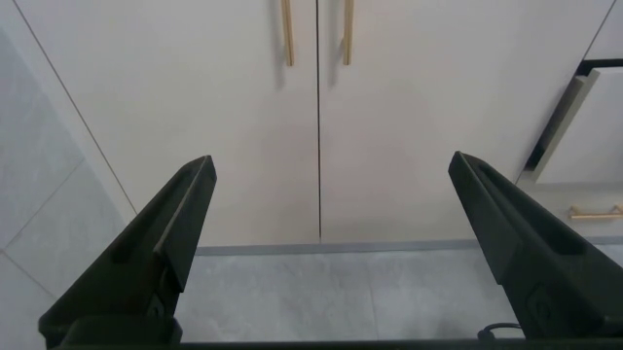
Give the depth of the surface at (319, 139) relative to the camera. (in centimeters) Round it.

55 cm

The surface at (70, 50) — depth, in centimeters? Round it.

44 cm

Estimate the true distance between the surface at (463, 103) and the surface at (319, 139). (in centimeters) Round it.

24 cm

distance from camera to the surface at (311, 132), in centimeters? Round it.

54 cm

distance camera the surface at (276, 142)
(in centimeters) Round it.

55 cm

